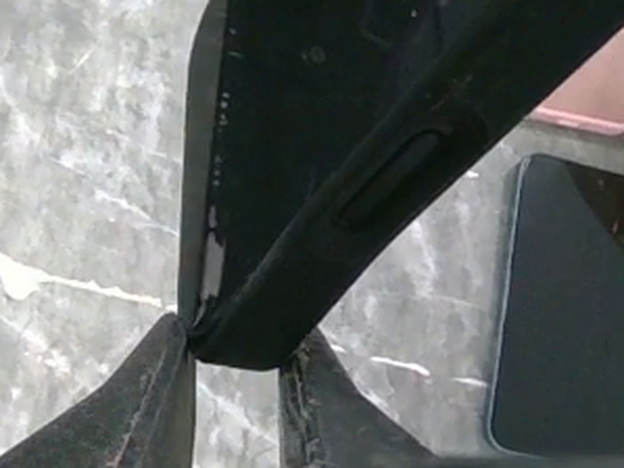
Question: Camera distance of the surface at x=543, y=416? Tell me briefly.
Answer: Maybe 16.6 inches.

Question: In three-dimensional space, how far apart are the surface at x=524, y=377 and the surface at x=147, y=72? Tell me briefly.
Answer: Roughly 8.9 inches.

Question: Next: the surface at x=495, y=57 or the surface at x=147, y=72, which is closer to the camera? Tell me briefly.
Answer: It's the surface at x=495, y=57.

Question: How far from the camera would you say the surface at x=178, y=128 is? Tell me briefly.
Answer: Approximately 16.5 inches.

Question: The surface at x=552, y=124 — depth? Tell me briefly.
Answer: About 18.5 inches from the camera.

Question: What's the distance from my viewpoint to the surface at x=295, y=113? Tell me briefly.
Answer: Approximately 4.5 inches.

Question: Looking at this photo, what's the depth of the surface at x=524, y=377? Tell me briefly.
Answer: It's 16.7 inches away.

